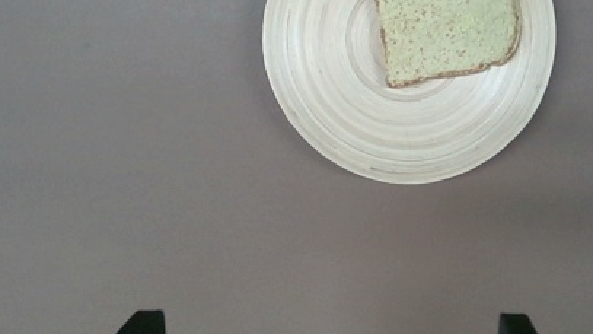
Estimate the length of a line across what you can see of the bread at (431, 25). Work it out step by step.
Actual size ≈ 14.4 cm
Edges: (380, 33), (519, 12)
Size in the image = √((519 − 380)² + (33 − 12)²) = 141 px
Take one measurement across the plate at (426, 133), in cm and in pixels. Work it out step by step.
Actual size ≈ 30.6 cm
Edges: (262, 35), (554, 35)
Size in the image = 554 − 262 = 292 px
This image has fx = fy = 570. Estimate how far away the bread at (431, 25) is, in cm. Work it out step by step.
Distance from the camera = focal length × actual size ÷ size in the image = 570 × 14.4 ÷ 141 = 58.2 cm
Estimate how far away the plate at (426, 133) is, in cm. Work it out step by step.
Distance from the camera = focal length × actual size ÷ size in the image = 570 × 30.6 ÷ 292 = 59.7 cm
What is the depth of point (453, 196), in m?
0.66
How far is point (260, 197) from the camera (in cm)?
66.7
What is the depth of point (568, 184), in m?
0.64
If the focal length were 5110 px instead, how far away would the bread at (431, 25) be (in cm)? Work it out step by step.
Distance from the camera = focal length × actual size ÷ size in the image = 5110 × 14.4 ÷ 141 = 521.9 cm
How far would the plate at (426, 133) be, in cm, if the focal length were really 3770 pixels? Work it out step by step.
Distance from the camera = focal length × actual size ÷ size in the image = 3770 × 30.6 ÷ 292 = 395.1 cm
